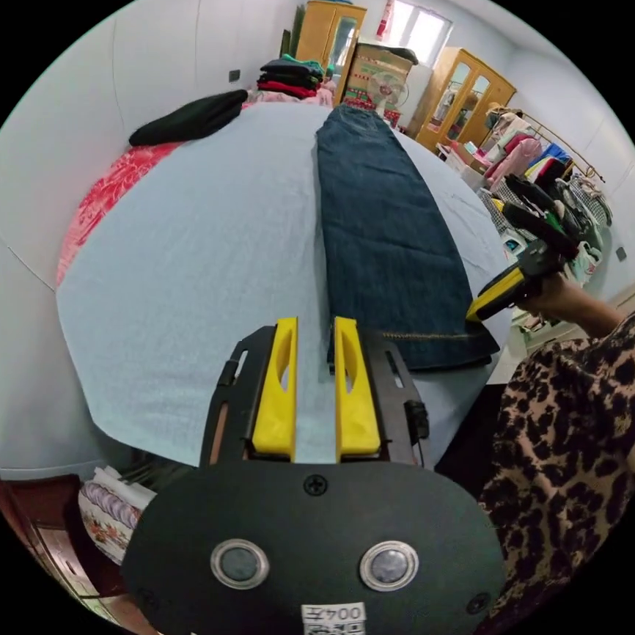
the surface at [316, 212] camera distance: 45 centimeters
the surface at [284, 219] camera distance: 42 centimeters
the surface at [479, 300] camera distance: 36 centimeters
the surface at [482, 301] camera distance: 35 centimeters
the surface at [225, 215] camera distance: 40 centimeters
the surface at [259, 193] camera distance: 45 centimeters
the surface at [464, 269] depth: 44 centimeters
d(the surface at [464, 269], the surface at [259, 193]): 55 centimeters
